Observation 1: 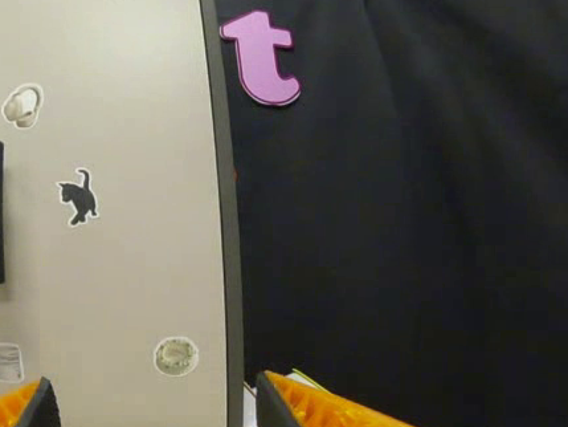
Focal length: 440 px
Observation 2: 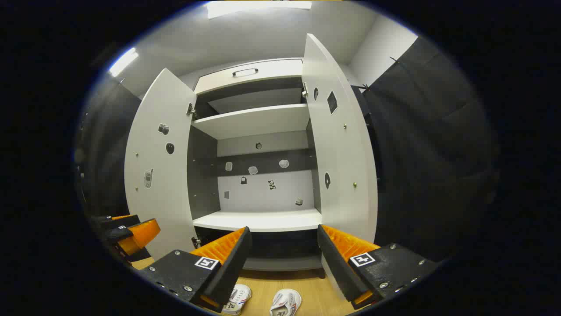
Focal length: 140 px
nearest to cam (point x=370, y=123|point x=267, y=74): Point x=267, y=74
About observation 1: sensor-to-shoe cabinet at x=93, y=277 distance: 36.6 cm
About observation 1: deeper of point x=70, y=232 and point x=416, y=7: Point x=416, y=7
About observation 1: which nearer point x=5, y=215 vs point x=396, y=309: Point x=5, y=215
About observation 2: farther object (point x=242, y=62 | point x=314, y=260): Point x=242, y=62
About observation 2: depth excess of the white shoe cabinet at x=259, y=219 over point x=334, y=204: 23.7 cm
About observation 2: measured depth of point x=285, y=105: 44.9 cm
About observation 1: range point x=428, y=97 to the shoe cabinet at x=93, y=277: 86.9 cm
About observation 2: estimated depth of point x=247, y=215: 57.9 cm
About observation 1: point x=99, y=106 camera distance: 38.1 cm
